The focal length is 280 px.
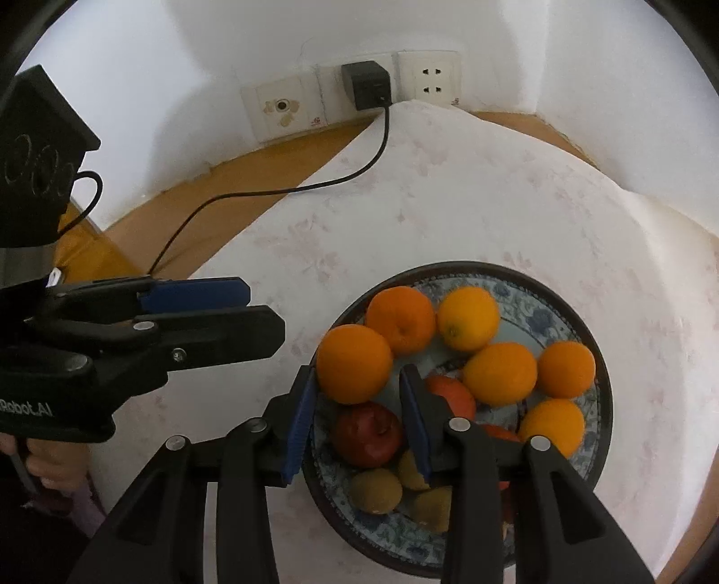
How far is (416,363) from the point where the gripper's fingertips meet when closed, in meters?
0.036

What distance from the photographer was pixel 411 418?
91mm

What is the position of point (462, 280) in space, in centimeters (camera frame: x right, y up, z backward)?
(6.2, 1.2, -15.9)

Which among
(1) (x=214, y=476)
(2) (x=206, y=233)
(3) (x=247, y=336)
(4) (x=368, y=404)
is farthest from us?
(2) (x=206, y=233)

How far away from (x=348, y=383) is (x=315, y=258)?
0.366ft

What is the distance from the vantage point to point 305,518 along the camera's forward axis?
115 mm

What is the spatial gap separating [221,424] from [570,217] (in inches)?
12.47

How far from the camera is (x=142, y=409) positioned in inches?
6.12

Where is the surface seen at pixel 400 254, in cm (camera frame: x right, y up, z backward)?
(2.9, 3.3, -19.0)

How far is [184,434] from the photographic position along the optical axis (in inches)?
5.67

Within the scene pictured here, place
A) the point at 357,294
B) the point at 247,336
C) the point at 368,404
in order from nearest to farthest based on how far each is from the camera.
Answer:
the point at 247,336
the point at 368,404
the point at 357,294

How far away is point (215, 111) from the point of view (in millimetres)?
245

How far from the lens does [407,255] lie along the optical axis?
0.619ft

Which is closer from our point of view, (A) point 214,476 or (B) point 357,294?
(A) point 214,476

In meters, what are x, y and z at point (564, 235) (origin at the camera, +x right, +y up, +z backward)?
(0.172, 0.055, -0.180)

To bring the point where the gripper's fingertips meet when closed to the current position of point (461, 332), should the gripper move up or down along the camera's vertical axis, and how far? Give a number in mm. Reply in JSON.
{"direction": "up", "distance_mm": 22}

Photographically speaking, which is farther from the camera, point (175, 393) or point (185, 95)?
point (185, 95)

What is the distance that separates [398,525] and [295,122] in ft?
1.272

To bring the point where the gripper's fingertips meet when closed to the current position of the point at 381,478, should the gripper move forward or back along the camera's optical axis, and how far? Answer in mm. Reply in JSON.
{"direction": "back", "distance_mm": 27}

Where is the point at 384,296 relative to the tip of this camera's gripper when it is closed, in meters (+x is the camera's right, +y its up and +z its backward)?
(0.011, 0.039, -0.005)

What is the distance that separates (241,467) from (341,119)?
0.356 meters

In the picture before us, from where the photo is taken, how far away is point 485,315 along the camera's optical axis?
0.401 feet

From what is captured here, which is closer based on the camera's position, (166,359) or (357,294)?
(166,359)

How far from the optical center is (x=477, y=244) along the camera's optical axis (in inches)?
7.34

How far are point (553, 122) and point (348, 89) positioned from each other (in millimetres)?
311

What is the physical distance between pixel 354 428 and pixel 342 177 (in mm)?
211

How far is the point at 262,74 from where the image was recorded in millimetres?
223
